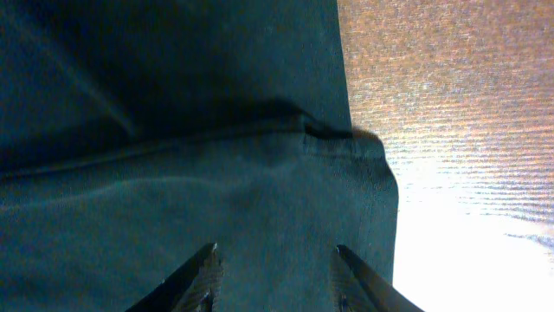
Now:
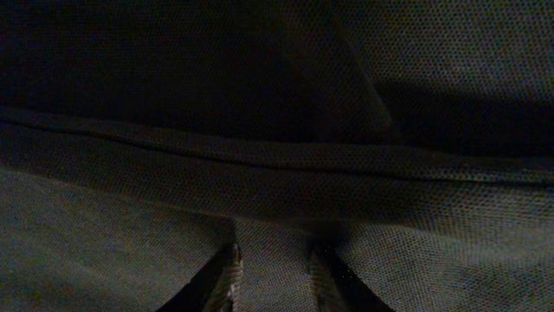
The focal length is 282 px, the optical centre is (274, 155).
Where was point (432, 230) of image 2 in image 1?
[181, 174]
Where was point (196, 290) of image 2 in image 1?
on the gripper
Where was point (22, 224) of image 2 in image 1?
out of view
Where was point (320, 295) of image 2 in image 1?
on the gripper
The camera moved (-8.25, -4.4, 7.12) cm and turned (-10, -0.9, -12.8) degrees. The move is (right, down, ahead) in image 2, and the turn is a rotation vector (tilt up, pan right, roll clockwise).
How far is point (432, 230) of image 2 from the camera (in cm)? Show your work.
Same point in image 1: (181, 174)
Lens distortion: small
With the camera's turn undone = (181, 174) rotated by (10, 0.9, 12.8) degrees = (189, 104)
Parallax in x = 189 - 432 = -243 px
Pixels from centre = 189 - 274 = -85 px
Depth = (focal length * move right - pixels from centre * move ahead) / parallax = (282 * (-8.25) - (-85) * 7.12) / (-243) = (-2326.5 - (-605.2)) / (-243) = -1721.3 / (-243) = 7.1 cm
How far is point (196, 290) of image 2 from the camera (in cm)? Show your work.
Same point in image 1: it moves with the camera, so can't triangulate
Depth by eye: about 6.2 cm
